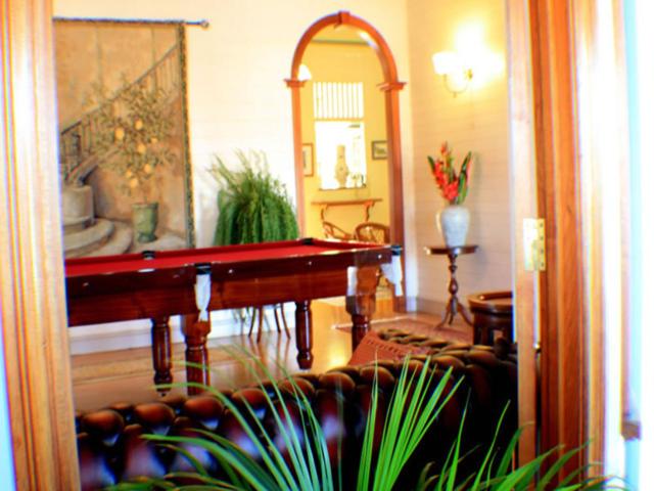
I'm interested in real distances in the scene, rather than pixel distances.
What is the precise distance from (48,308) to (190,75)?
5664mm

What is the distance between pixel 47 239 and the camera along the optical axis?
1204 mm

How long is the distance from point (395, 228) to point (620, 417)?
5.98 metres

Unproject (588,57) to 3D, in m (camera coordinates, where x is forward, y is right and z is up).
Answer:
(1.60, 0.54, 0.39)

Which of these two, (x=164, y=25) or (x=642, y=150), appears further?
(x=164, y=25)

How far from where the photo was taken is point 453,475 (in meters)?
1.21

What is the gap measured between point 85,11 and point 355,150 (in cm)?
541

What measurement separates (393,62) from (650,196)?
614cm

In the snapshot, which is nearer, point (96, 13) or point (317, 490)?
point (317, 490)

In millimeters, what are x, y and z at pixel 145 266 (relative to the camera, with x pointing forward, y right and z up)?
(4527, -1066, -123)

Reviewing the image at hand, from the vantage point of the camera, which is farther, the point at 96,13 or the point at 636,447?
the point at 96,13

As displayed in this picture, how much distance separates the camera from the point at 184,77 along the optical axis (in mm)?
6551

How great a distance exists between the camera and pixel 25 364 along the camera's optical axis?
1192 millimetres

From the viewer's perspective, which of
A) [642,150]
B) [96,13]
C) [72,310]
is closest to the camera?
[642,150]

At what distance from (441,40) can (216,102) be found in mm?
2139

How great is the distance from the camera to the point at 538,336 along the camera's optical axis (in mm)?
1777

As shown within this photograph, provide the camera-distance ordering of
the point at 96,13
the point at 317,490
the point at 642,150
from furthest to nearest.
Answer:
the point at 96,13, the point at 642,150, the point at 317,490

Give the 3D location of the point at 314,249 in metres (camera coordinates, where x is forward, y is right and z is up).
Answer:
(5.32, -0.09, -0.02)

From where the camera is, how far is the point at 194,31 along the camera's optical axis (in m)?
6.61

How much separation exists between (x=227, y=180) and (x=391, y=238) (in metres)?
1.86

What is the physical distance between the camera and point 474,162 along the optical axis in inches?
265

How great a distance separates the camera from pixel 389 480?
1.29 metres

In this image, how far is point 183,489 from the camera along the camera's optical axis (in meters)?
1.25
